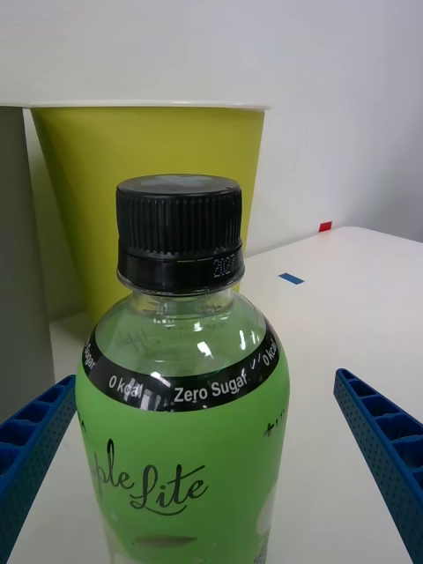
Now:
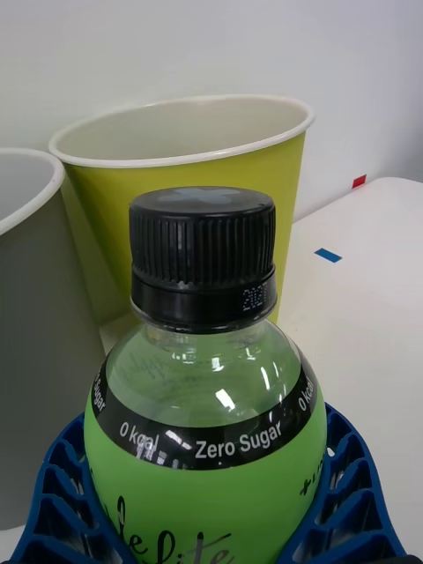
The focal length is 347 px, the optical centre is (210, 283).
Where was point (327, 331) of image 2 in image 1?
[285, 338]
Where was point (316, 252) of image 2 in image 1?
[280, 275]
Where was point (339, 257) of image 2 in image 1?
[302, 281]
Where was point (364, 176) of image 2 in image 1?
[330, 223]
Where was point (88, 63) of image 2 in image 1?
[77, 58]
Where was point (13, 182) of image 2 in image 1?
out of view
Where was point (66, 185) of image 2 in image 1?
[38, 162]
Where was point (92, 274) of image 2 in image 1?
[52, 262]
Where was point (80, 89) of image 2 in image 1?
[66, 78]
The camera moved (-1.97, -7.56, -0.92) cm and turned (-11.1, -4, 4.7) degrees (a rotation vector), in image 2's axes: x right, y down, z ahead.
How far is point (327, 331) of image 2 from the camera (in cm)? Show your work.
Same point in image 1: (285, 338)
Lens distortion: small
Corrected for the turn = (285, 338) rotated by (11.1, 4, -4.7) degrees = (311, 263)
Disparity in y = 263 - 331 = -68 px
Pixels from centre = 263 - 283 = -20 px
Depth = (focal length * move down - pixels from centre * move ahead) / disparity = (347 * (-7.56) - (-20) * (-0.92)) / (-68) = (-2623.32 - 18.4) / (-68) = -2641.72 / (-68) = 38.8 cm
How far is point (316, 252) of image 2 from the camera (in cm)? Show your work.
Same point in image 1: (280, 275)
Lens distortion: small
Corrected for the turn = (280, 275) rotated by (11.1, 4, -4.7) degrees = (304, 199)
Disparity in y = 199 - 252 = -53 px
Pixels from centre = 199 - 283 = -84 px
Depth = (focal length * move down - pixels from centre * move ahead) / disparity = (347 * (-7.56) - (-84) * (-0.92)) / (-53) = (-2623.32 - 77.28) / (-53) = -2700.6 / (-53) = 51.0 cm
